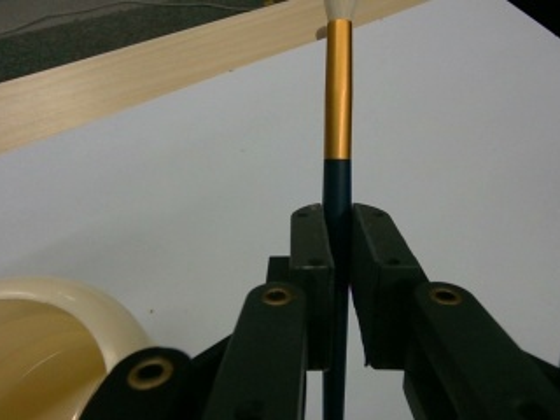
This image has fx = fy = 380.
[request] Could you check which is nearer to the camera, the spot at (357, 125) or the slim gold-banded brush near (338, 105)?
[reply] the slim gold-banded brush near (338, 105)
